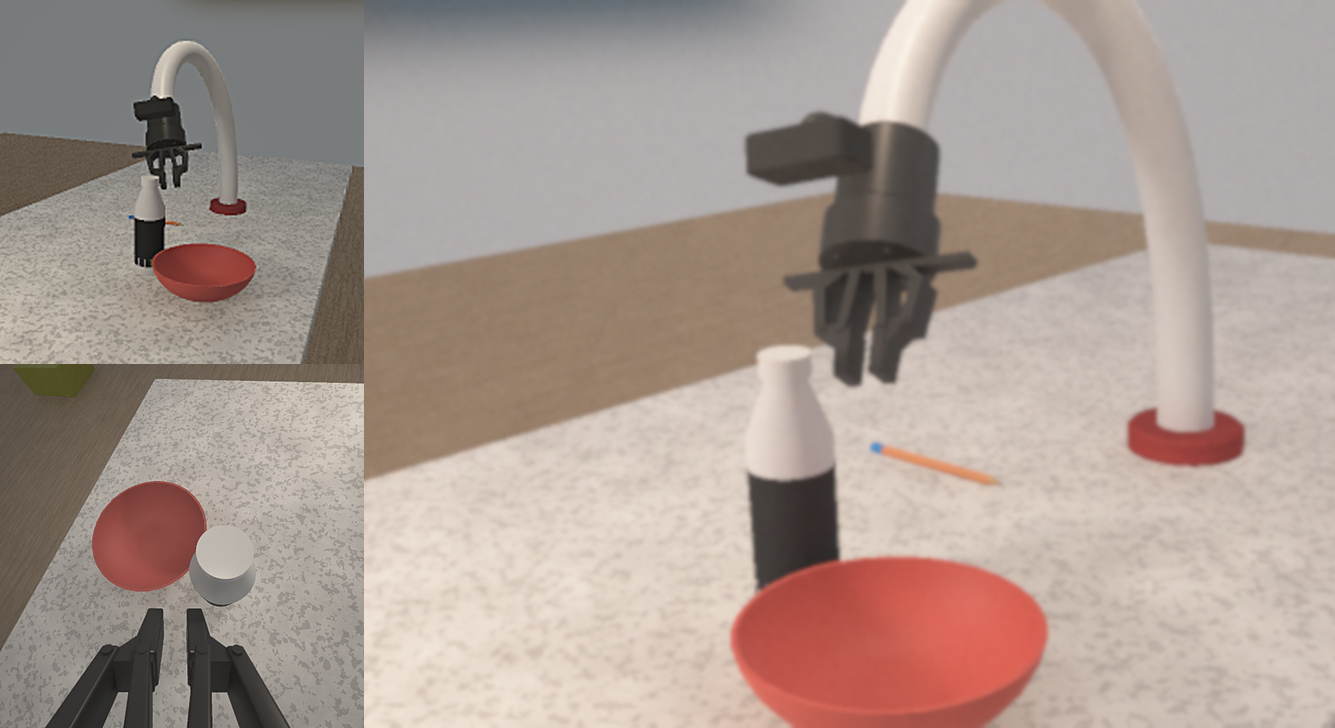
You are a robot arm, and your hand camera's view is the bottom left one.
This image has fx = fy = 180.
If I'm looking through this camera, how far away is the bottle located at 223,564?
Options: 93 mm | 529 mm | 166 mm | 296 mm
93 mm
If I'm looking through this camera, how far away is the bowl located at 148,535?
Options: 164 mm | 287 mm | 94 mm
287 mm
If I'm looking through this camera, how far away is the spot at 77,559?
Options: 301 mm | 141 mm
301 mm
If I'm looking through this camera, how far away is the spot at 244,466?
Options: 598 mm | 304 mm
304 mm
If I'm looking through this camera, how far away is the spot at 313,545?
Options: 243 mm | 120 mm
243 mm
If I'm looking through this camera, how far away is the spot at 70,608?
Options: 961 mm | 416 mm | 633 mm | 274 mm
274 mm
